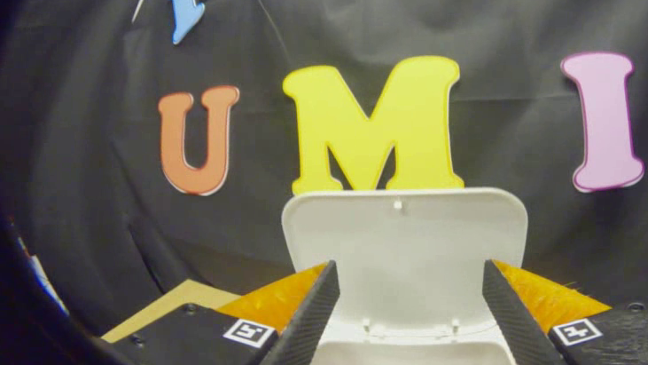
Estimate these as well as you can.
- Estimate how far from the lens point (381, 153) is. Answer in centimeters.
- Its depth is about 51.8 centimeters.
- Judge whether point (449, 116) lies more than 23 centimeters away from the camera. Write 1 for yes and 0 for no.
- 1
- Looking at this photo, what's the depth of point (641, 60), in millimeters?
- 221 millimeters or so.
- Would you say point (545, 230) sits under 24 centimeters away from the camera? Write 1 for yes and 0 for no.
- 0
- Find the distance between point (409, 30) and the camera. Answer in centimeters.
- Close to 45.2 centimeters.
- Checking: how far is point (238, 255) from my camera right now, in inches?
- It's roughly 27.9 inches from the lens.
